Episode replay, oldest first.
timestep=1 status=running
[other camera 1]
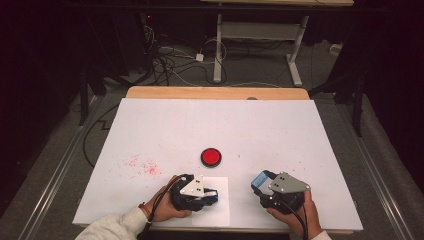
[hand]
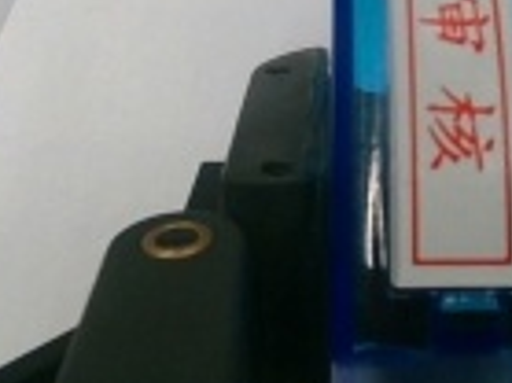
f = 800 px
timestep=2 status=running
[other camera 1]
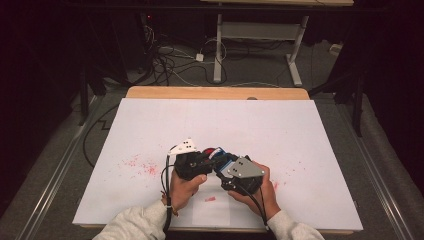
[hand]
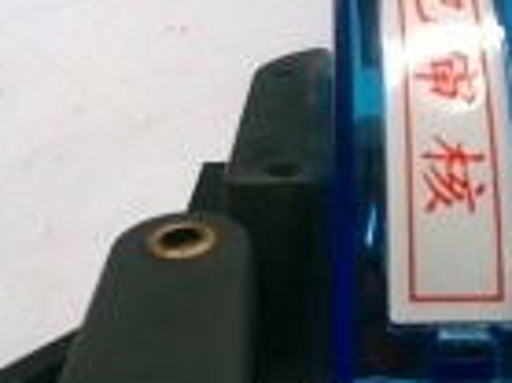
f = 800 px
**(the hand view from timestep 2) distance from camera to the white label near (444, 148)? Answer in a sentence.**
The depth at the white label near (444, 148) is 7.7 cm.

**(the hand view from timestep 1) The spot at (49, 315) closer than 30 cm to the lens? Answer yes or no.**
yes

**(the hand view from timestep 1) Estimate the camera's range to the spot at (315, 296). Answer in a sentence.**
In camera coordinates, the spot at (315, 296) has a depth of 8.4 cm.

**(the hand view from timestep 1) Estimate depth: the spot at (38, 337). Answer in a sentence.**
The spot at (38, 337) has a depth from the camera of 11.5 cm.

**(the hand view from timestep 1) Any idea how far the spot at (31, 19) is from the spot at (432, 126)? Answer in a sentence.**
From the spot at (31, 19) to the spot at (432, 126) it is 8.7 cm.

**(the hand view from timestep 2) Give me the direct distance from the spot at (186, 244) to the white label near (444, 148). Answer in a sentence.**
The straight-line distance between the spot at (186, 244) and the white label near (444, 148) is 2.7 cm.

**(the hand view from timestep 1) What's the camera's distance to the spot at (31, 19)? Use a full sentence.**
The distance from the camera to the spot at (31, 19) comes out to 13.9 cm.

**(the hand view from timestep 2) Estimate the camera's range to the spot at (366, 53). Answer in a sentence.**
From where the picture was taken, the spot at (366, 53) is about 8.3 cm away.

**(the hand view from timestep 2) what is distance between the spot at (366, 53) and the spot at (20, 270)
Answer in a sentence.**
The direct distance between the spot at (366, 53) and the spot at (20, 270) works out to 15.7 cm.

